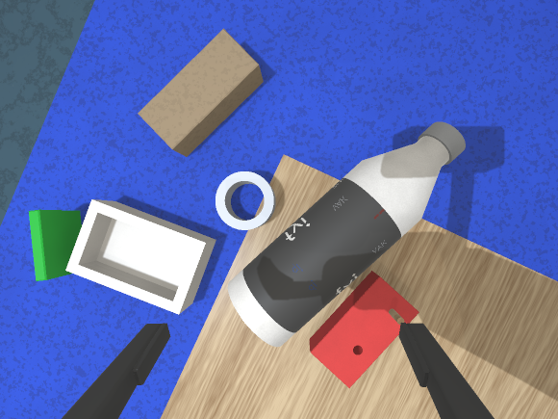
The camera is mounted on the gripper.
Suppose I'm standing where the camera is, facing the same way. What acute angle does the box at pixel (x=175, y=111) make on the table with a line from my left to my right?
44°
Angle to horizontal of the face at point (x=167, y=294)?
88°
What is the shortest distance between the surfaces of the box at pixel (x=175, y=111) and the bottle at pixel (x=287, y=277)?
4 inches
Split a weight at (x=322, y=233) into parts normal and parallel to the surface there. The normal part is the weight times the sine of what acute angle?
65°
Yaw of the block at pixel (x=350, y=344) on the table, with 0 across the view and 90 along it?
48°
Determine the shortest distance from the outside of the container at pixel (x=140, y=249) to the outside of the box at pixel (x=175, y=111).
2 inches
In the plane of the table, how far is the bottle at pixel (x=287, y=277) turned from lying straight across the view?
42°
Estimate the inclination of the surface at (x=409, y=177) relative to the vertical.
65°
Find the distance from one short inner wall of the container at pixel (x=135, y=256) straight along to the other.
3 inches
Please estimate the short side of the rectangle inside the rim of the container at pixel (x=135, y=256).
2 inches
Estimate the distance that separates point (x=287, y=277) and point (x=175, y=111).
6 inches
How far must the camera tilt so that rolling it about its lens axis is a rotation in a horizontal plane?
4°
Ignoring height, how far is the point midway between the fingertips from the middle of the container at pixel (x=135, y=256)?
5 inches
